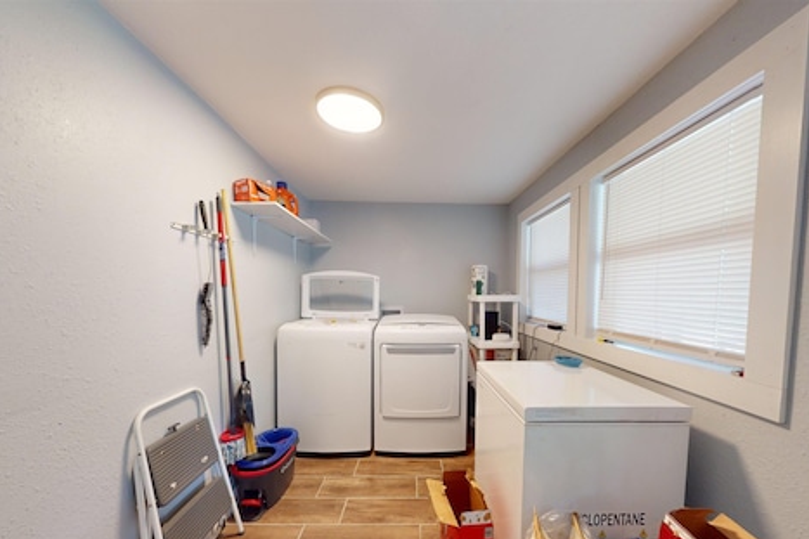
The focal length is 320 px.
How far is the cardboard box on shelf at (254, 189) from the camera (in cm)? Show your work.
Edges: (231, 190), (275, 190)
Real span ≈ 24.0 cm
Span in the image = 275 - 231 = 44 px
Depth = focal length · real span / span in the image = 320 · 24.0 / 44 = 174.5 cm
